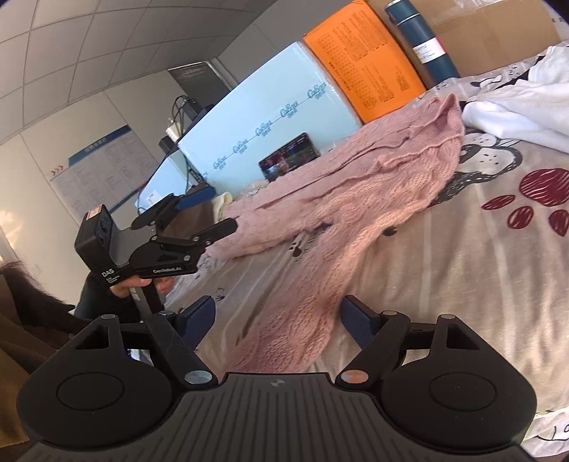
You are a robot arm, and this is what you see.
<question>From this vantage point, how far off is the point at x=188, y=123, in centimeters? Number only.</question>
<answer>83.0</answer>
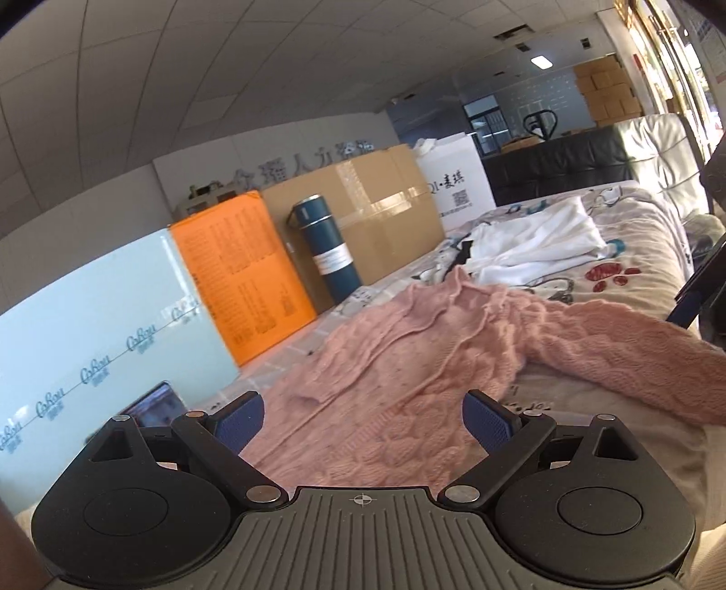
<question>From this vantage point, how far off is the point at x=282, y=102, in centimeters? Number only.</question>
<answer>371.2</answer>
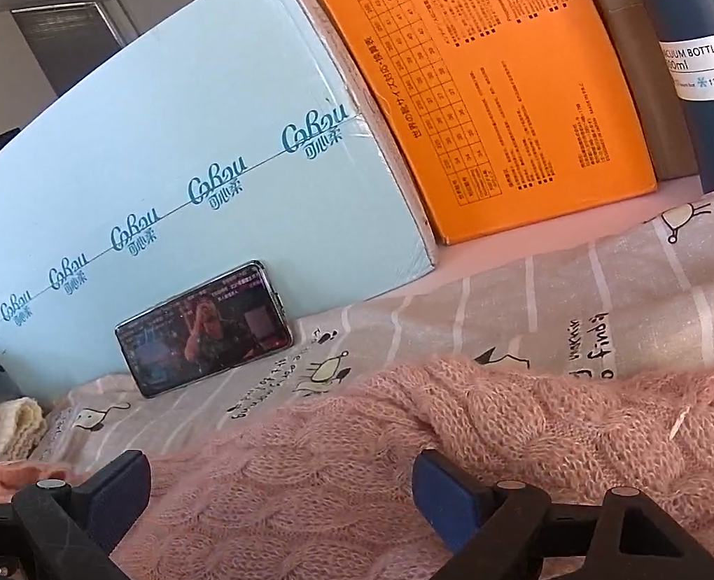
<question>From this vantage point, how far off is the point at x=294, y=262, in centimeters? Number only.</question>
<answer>42.1</answer>
